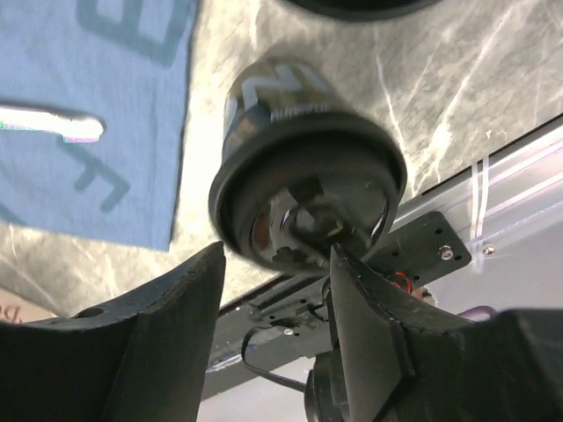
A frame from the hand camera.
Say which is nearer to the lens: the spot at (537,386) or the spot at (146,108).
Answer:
the spot at (537,386)
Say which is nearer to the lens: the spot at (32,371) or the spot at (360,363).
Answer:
the spot at (32,371)
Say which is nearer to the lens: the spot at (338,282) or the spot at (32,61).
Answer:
the spot at (338,282)
